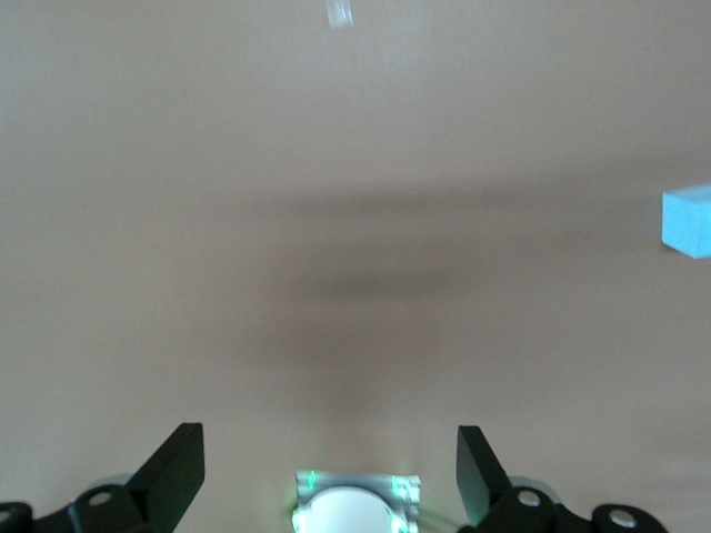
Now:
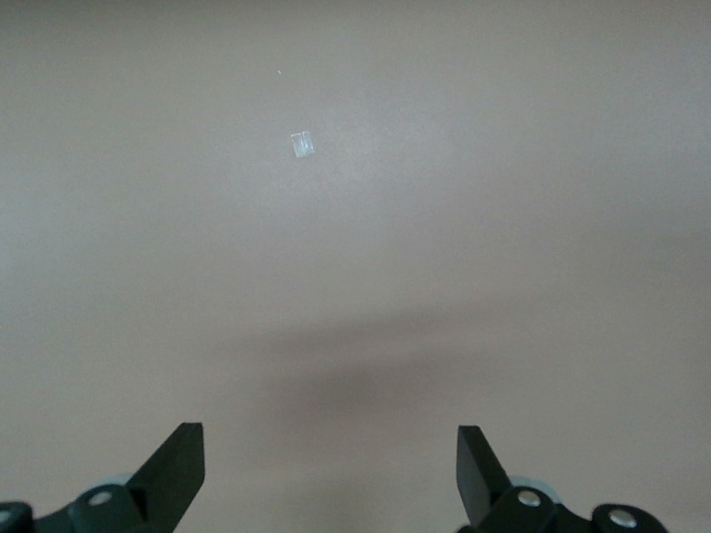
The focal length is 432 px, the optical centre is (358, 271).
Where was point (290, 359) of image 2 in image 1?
[298, 259]
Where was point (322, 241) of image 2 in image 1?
[348, 135]
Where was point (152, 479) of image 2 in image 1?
on the gripper
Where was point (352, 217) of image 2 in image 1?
[386, 110]
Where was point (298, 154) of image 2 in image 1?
[332, 23]
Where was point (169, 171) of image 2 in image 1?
[175, 24]
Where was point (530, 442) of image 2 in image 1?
[530, 373]
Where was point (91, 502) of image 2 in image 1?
on the gripper
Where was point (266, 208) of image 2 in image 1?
[287, 86]
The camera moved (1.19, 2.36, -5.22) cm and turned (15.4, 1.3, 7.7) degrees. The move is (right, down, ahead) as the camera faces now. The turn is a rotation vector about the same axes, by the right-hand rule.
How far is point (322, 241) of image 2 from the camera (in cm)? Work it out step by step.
Match in image 1: (348, 135)
Lens distortion: small
Without the rotation = (348, 135) rotated by (-15.4, -1.3, -7.7) degrees = (329, 258)
Parallax in y = 258 - 241 = 17 px
Pixels from centre = 258 - 271 = -13 px
Depth = (focal length * move down - pixels from centre * move ahead) / parallax = (432 * 2.36 - (-13) * (-5.22)) / 17 = (1019.52 - 67.86) / 17 = 951.66 / 17 = 56.0 cm
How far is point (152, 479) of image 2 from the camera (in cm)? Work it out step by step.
Match in image 1: it moves with the camera, so can't triangulate
Estimated depth: about 11.6 cm
